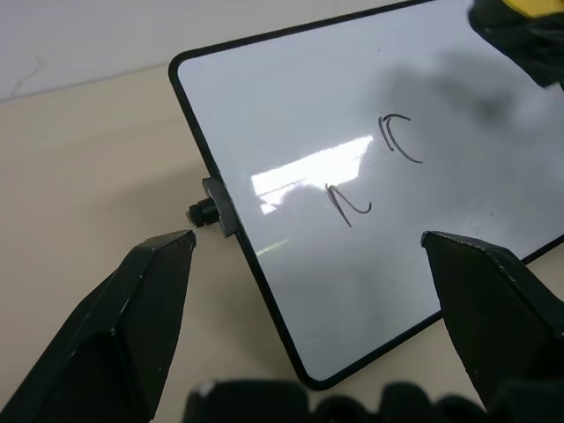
distance point (321, 271) and point (322, 198)
In centimeters, please. Round it.
Approximately 4 cm.

Is point (321, 271) further away from the camera than point (349, 35)? Yes or no?
No.

depth check: point (517, 121) vs point (280, 327), which is farther
Point (517, 121).

Estimate how far point (517, 121) lies from point (339, 46) in the physical scene. In centimeters, please. Round it.
Approximately 12 cm.

Which is farther from the spot the photo was taken from, point (115, 303) or point (322, 198)?
Point (322, 198).

Give me the range from the camera to point (339, 46). In centimeters, please. Round it.
Approximately 20 cm.

What's the distance between point (115, 303) and point (280, 327) in centimeters? Round it.
Approximately 10 cm.

